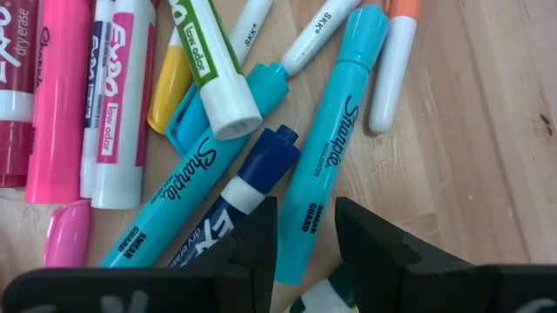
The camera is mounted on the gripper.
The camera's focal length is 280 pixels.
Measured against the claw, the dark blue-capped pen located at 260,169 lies left.
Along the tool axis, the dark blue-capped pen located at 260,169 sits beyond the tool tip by 1.0cm.
